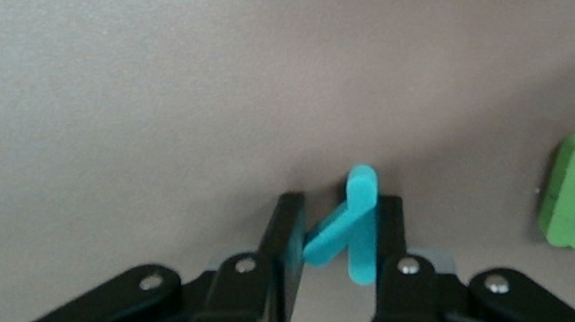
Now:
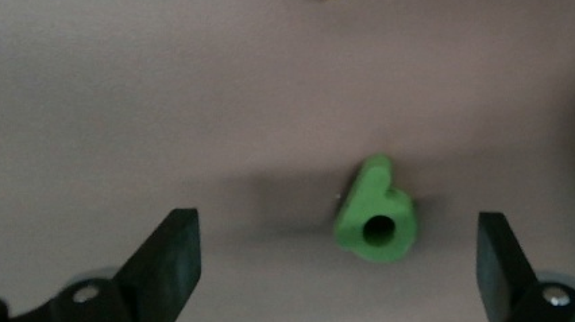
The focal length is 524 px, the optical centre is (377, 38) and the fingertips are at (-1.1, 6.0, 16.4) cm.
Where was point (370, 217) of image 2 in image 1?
out of view
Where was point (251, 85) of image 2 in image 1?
[426, 89]
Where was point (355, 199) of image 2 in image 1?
[564, 187]
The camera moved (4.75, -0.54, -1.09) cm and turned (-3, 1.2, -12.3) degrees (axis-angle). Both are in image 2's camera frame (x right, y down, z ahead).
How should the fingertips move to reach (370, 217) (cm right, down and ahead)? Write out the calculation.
Same point in image 1: out of view, so can't triangulate
Estimated depth ≈ 16.4 cm
Right of the camera = (x - centre x) · depth / focal length = (370 - 377) · 16.4 / 524 = -0.2 cm
Down from the camera = (y - centre y) · depth / focal length = (217 - 38) · 16.4 / 524 = 5.6 cm
From the fingertips = (right, down, depth) - fingertips = (-0.2, 5.6, 16.4) - (-1.1, 6.0, 16.4) = (0.9, -0.4, 0.0) cm
Would closing now pinch that exact spot? yes
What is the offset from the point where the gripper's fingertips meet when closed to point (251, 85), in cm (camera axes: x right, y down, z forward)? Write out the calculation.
Same point in image 1: (426, 89)
Lens distortion: small
With the camera's turn undone = (426, 89) rotated by (3, -1.2, 12.3) degrees = (406, 70)
Disparity in x = 406 - 251 = 155 px
Pixels from centre = 406 - 377 = 29 px
Depth = (focal length · move right - pixels from centre · move ahead) / disparity = (524 · 4.75 - 29 · (-1.09)) / 155 = (2489 - (-31.61)) / 155 = 2520.61 / 155 = 16.3 cm
Right of the camera = (x - centre x) · depth / focal length = (251 - 377) · 16.3 / 524 = -3.9 cm
Down from the camera = (y - centre y) · depth / focal length = (85 - 38) · 16.3 / 524 = 1.5 cm
From the fingertips = (right, down, depth) - fingertips = (-3.9, 1.5, 16.3) - (-1.1, 6.0, 16.4) = (-2.8, -4.5, -0.1) cm
Would closing now pinch that exact spot? no
